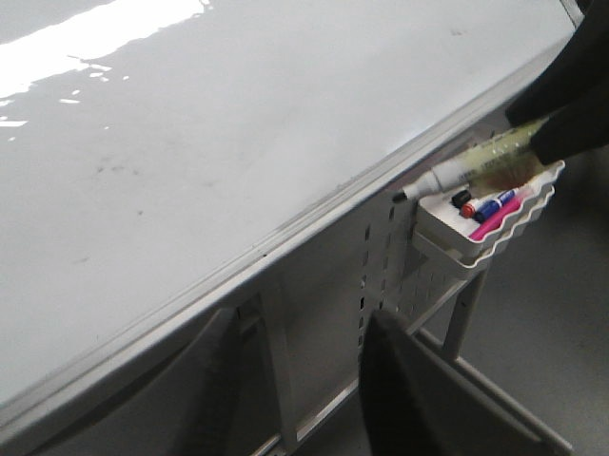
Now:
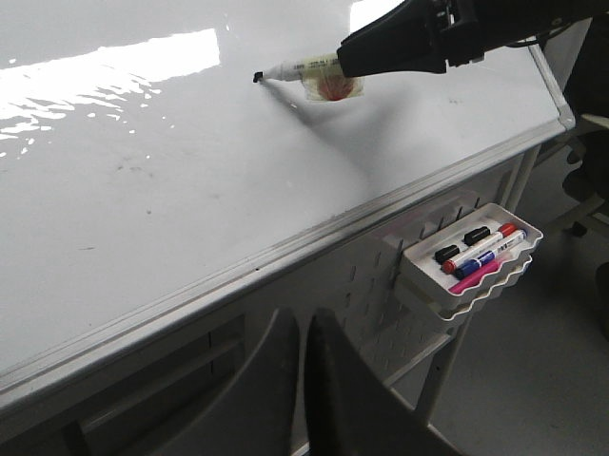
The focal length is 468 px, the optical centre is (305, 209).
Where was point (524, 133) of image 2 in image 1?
[539, 58]
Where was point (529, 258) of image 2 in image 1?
[552, 189]
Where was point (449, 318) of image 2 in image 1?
[472, 265]
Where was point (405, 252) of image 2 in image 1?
[420, 201]
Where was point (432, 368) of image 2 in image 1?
[458, 303]
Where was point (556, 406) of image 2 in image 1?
[585, 322]
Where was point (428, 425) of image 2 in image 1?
[457, 358]
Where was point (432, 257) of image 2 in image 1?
[449, 202]
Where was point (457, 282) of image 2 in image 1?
[477, 227]
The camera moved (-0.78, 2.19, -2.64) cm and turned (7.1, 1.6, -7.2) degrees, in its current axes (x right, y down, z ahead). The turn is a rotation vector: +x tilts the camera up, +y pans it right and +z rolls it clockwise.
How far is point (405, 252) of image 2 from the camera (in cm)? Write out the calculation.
Match in image 1: (420, 201)
Lens distortion: small
Corrected for the turn = (420, 201) rotated by (-7.1, -1.6, 7.2) degrees = (403, 273)
Shift in y = 273 - 252 = 21 px
Pixels from centre = 273 - 209 = 64 px
Depth = (focal length · move down - pixels from centre · move ahead) / shift = (468 · 2.19 - 64 · (-2.64)) / 21 = (1024.92 - (-168.96)) / 21 = 1193.88 / 21 = 56.9 cm
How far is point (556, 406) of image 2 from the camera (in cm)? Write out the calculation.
Match in image 1: (585, 322)
Lens distortion: small
Corrected for the turn = (585, 322) rotated by (-7.1, -1.6, 7.2) degrees = (559, 418)
Shift in y = 418 - 406 = 12 px
Pixels from centre = 418 - 209 = 209 px
Depth = (focal length · move down - pixels from centre · move ahead) / shift = (468 · 2.19 - 209 · (-2.64)) / 12 = (1024.92 - (-551.76)) / 12 = 1576.68 / 12 = 131.4 cm
